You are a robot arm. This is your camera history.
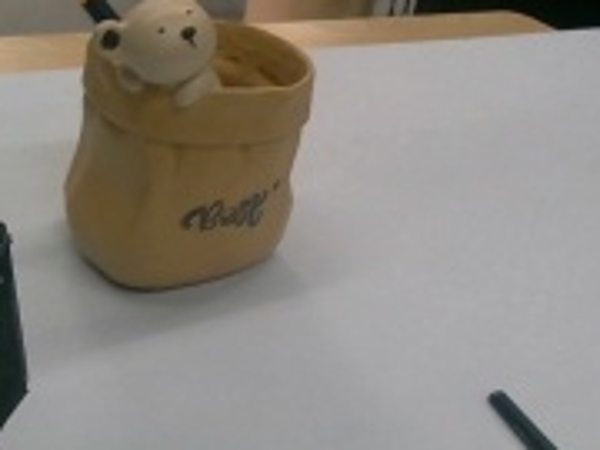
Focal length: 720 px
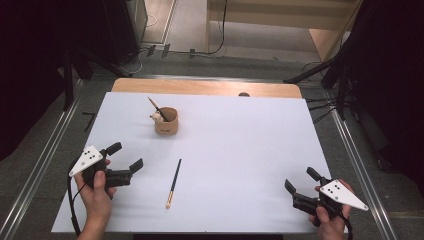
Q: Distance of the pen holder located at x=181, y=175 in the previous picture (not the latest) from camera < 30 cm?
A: Yes
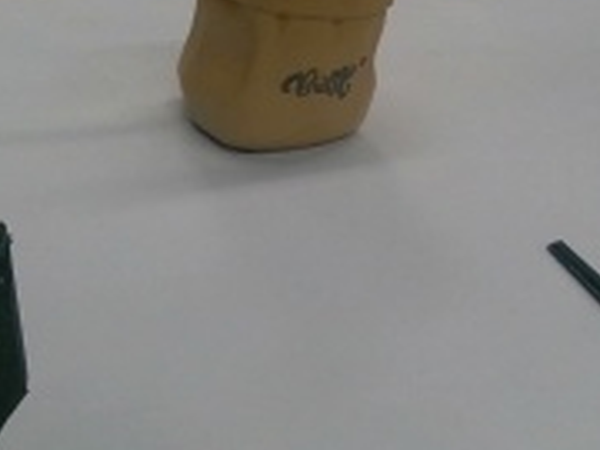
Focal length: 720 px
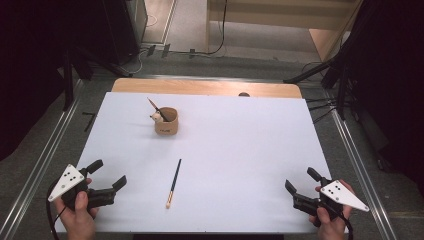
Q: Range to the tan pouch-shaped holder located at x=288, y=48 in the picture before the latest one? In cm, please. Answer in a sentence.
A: I'd estimate 27.1 cm.
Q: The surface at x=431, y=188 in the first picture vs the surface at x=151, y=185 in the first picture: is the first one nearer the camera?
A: No
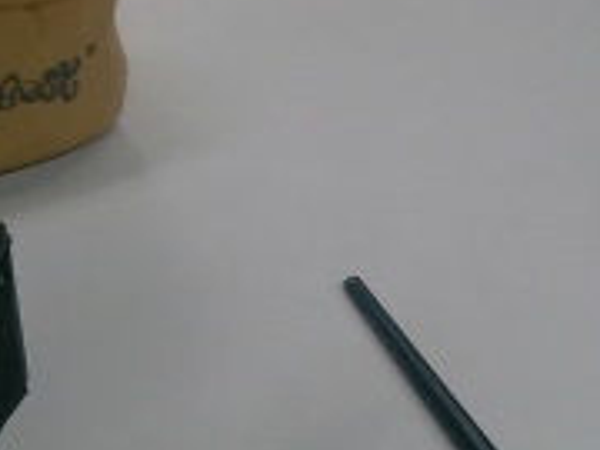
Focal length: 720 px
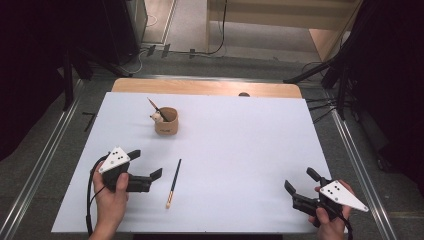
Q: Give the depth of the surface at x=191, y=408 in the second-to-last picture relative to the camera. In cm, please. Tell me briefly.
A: Estimated at 18.1 cm.
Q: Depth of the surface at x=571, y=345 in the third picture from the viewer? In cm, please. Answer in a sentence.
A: It's roughly 23.1 cm from the lens.
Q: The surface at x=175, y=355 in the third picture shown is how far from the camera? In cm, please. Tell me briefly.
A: About 20.3 cm.
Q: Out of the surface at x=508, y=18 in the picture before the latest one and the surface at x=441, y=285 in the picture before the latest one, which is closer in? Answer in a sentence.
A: Pretty sure it's the surface at x=441, y=285 in the picture before the latest one.
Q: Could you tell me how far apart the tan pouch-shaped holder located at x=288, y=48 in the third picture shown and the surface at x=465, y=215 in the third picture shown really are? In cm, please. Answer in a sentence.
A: I get 9.4 cm.
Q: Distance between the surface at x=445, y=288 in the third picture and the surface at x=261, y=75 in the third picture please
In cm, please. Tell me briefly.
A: ~10.5 cm
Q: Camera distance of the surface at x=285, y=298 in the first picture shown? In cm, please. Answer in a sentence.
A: It's 26.8 cm away.
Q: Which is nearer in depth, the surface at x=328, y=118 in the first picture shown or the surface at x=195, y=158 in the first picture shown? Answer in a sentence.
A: It looks like the surface at x=195, y=158 in the first picture shown is nearer.
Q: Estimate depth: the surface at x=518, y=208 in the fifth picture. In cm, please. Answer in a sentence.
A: That's 25.7 cm.
